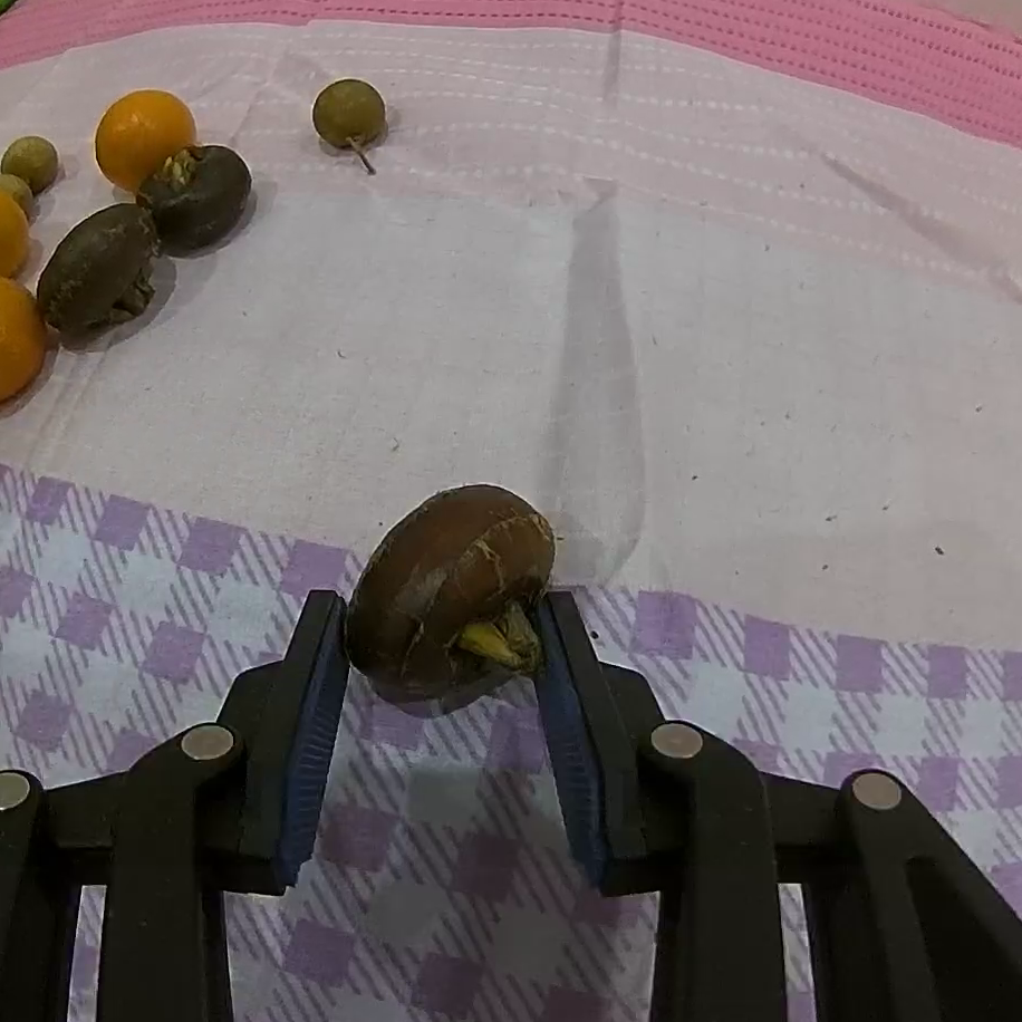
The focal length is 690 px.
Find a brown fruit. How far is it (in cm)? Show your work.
Location: (447, 593)
Edges: (367, 562), (507, 618)
Span in pixels = √((507 − 367)² + (618 − 562)²) = 151 px
Physical span ≈ 2.4 cm
Distance = focal length × physical span ÷ span in pixels = 690 × 2.4 ÷ 151 = 11.0 cm
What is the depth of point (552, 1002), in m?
0.09
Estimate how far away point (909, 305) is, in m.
0.17
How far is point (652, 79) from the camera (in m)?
0.23
